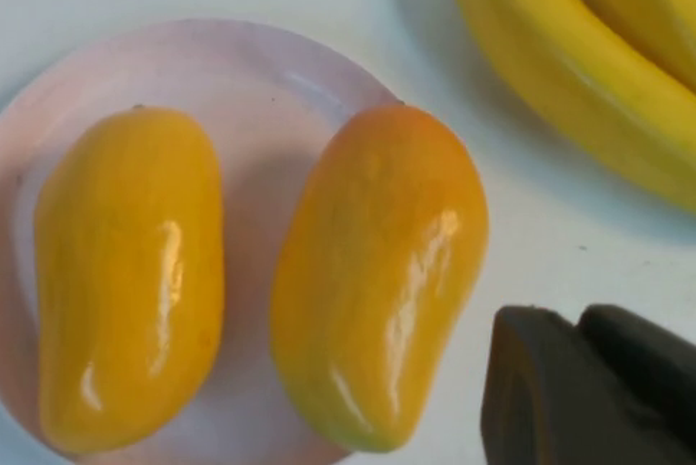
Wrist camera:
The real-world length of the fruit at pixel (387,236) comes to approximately 10.5 cm.
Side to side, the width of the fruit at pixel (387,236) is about 6.0 cm.
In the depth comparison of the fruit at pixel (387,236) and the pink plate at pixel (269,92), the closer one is the fruit.
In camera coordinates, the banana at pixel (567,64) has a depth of 32.2 cm.
